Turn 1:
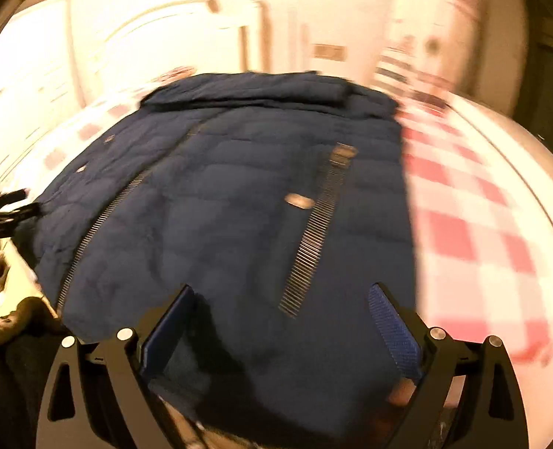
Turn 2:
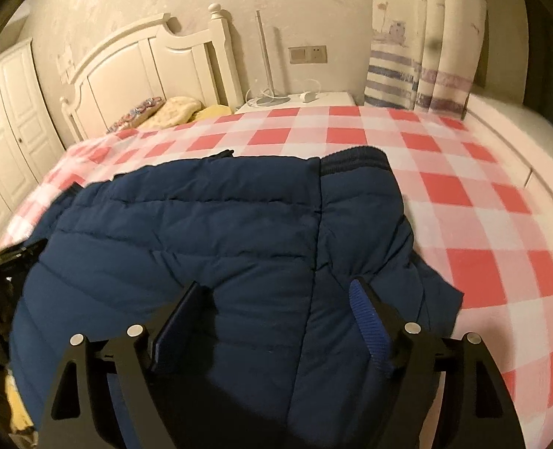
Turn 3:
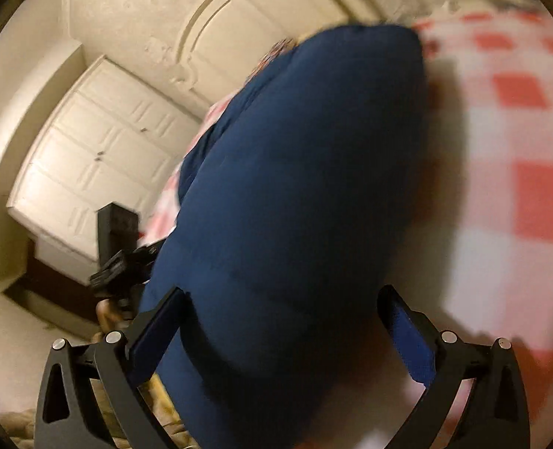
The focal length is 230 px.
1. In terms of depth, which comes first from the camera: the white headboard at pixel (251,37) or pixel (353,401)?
pixel (353,401)
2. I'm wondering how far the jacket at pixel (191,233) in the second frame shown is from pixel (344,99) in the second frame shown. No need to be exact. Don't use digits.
ninety-five centimetres
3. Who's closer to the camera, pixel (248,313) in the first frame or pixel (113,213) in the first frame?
pixel (248,313) in the first frame
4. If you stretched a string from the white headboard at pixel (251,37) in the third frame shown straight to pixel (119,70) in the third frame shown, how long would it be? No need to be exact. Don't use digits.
one hundred fifty-six centimetres
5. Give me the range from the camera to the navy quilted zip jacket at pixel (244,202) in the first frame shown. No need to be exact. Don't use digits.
seventeen centimetres
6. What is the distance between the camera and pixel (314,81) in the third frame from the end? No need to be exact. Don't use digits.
thirty centimetres
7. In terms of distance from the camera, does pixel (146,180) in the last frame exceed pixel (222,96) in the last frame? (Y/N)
Y
